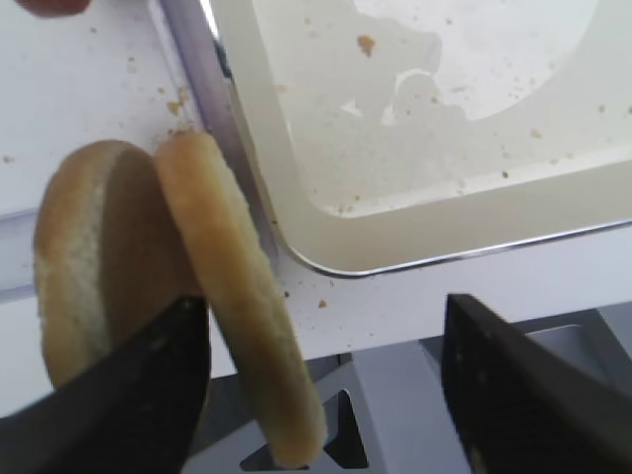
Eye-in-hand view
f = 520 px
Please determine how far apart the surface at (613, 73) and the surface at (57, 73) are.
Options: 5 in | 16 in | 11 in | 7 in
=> 7 in
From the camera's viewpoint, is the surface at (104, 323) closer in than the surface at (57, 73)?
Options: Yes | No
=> Yes
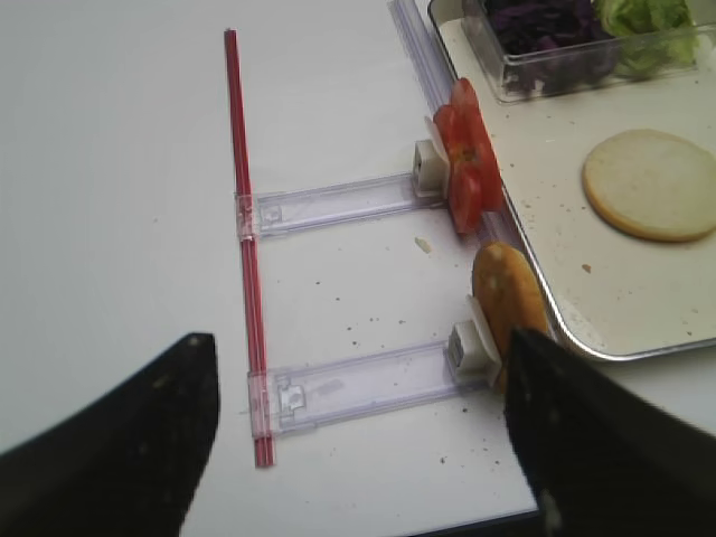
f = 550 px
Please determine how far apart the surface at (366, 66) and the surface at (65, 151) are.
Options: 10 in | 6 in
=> 10 in
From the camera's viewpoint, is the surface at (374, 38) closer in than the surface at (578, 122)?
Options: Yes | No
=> No
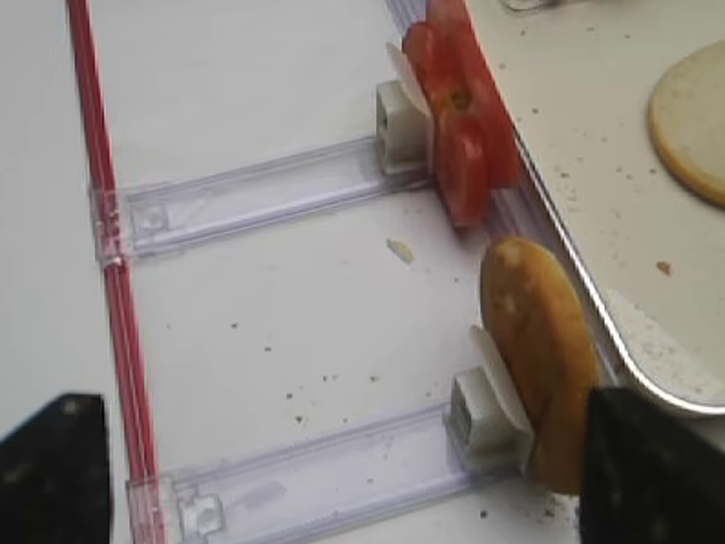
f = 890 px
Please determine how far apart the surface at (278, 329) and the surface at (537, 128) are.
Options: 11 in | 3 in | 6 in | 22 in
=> 6 in
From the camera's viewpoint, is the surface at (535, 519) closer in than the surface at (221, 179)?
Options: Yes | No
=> Yes
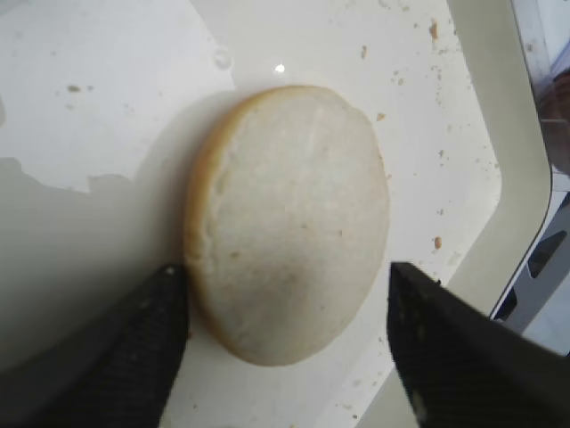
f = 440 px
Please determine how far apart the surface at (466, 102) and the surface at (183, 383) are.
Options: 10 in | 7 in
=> 7 in
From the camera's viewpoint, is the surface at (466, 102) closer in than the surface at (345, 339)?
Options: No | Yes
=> No
